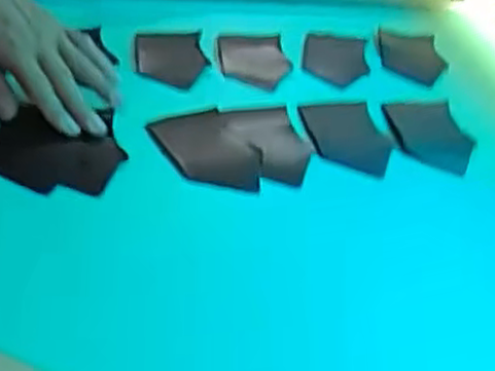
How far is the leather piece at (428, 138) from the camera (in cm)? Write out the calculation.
Edge pixels: (382, 109), (475, 144)
Physical size ~ 9.9 cm
Size in the image = sqrt((475 - 382)**2 + (144 - 109)**2) = 99 px
Focal length ~ 760 px
Distance from the camera = focal length * physical size / size in the image = 760 * 9.9 / 99 = 76.0 cm
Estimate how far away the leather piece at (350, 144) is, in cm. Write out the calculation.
Edge pixels: (299, 114), (391, 145)
Physical size ~ 9.3 cm
Size in the image = sqrt((391 - 299)**2 + (145 - 114)**2) = 97 px
Distance from the camera = focal length * physical size / size in the image = 760 * 9.3 / 97 = 72.9 cm
